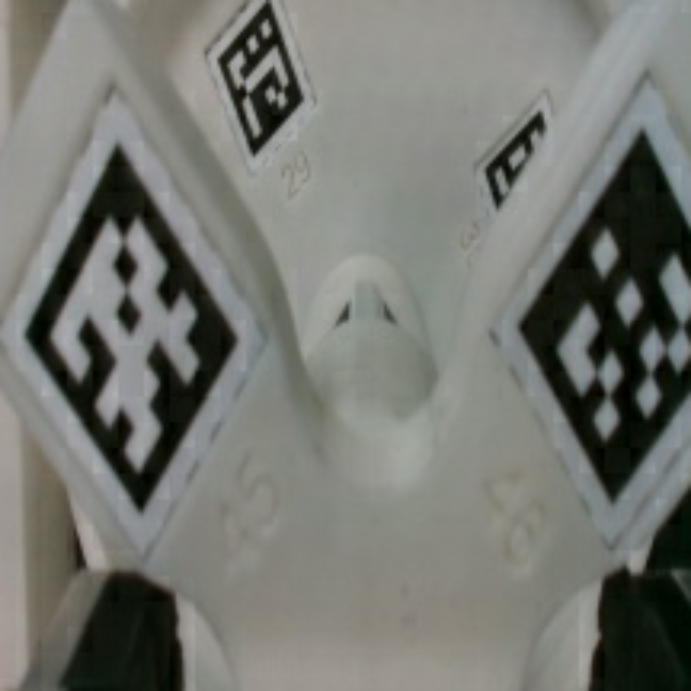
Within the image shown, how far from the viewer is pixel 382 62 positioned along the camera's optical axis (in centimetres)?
16.2

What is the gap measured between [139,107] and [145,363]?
0.018m

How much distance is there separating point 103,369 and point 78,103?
19 millimetres

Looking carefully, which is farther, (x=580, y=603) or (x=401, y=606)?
(x=580, y=603)

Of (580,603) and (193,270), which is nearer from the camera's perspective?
(193,270)

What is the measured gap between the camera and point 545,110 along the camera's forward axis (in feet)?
0.536

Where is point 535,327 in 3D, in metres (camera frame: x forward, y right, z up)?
(0.065, 0.024, 0.001)

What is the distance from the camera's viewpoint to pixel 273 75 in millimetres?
163

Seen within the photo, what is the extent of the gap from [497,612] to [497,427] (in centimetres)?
1.5

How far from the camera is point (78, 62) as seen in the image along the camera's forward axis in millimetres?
61

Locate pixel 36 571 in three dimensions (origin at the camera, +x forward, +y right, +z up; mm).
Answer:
(171, -103, -42)

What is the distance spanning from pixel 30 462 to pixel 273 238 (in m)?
0.087

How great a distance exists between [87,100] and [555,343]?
0.061 metres

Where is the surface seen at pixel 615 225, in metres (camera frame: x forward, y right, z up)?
(0.063, 0.034, 0.008)

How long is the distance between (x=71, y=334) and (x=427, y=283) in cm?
12.4

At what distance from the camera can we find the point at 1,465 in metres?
0.159

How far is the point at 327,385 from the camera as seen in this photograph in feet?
0.314

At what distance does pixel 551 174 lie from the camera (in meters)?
0.061

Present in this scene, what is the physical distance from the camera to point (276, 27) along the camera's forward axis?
161 mm

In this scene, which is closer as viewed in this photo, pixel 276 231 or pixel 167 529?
pixel 167 529

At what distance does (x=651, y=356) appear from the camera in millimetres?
65
